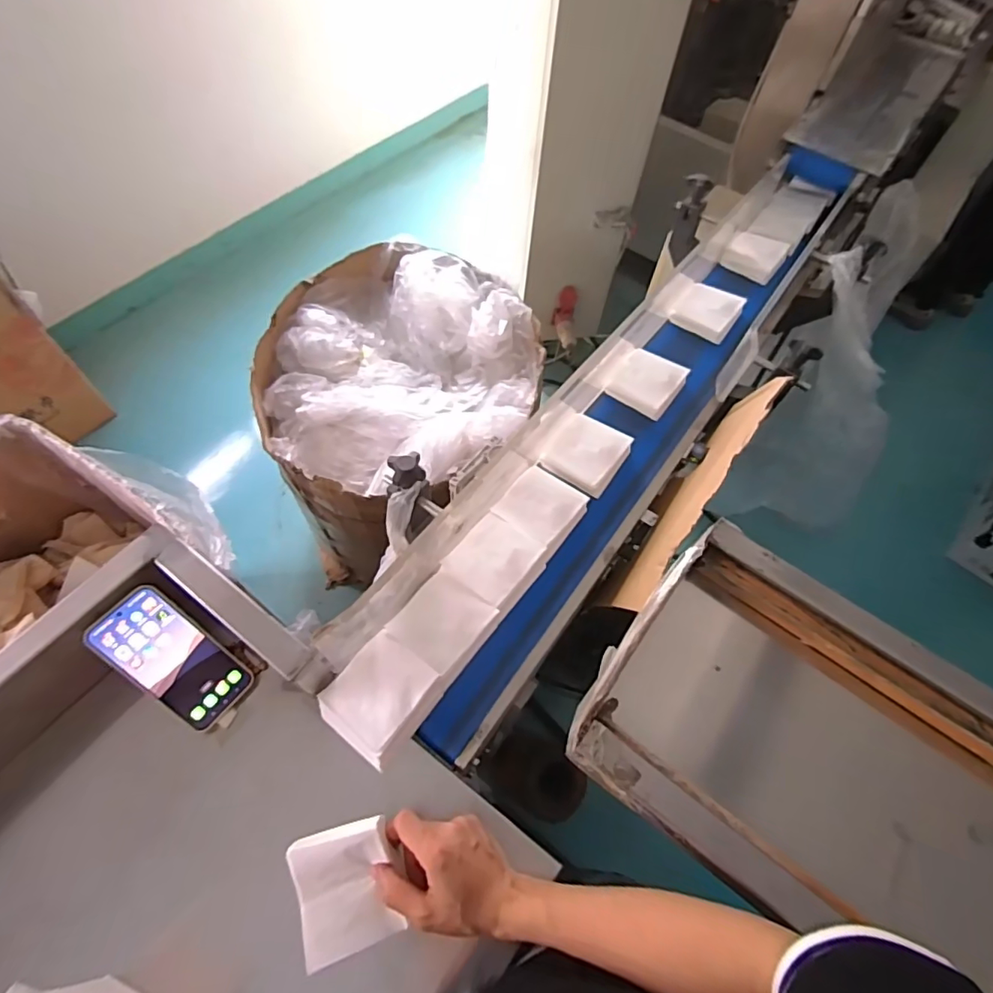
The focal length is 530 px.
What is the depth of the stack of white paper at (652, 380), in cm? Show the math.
Opposite edges: (617, 365), (675, 397)
True span across the line of sight ≈ 10.1 cm
Span in the image = √((675 - 617)² + (397 - 365)²) = 66 px
Depth = focal length × true span / span in the image = 530 × 10.1 / 66 = 81.1 cm
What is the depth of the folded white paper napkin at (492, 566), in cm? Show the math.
Opposite edges: (518, 528), (473, 593)
True span across the line of sight ≈ 9.5 cm
Span in the image = √((518 - 473)² + (593 - 528)²) = 79 px
Depth = focal length × true span / span in the image = 530 × 9.5 / 79 = 63.7 cm
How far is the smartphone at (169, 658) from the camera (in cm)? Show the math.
Opposite edges: (110, 609), (231, 709)
True span across the line of sight ≈ 16.3 cm
Span in the image = √((231 - 110)² + (709 - 609)²) = 157 px
Depth = focal length × true span / span in the image = 530 × 16.3 / 157 = 55.0 cm
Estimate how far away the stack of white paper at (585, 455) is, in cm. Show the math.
Opposite edges: (551, 436), (615, 474)
True span across the line of sight ≈ 10.3 cm
Span in the image = √((615 - 551)² + (474 - 436)²) = 74 px
Depth = focal length × true span / span in the image = 530 × 10.3 / 74 = 73.8 cm
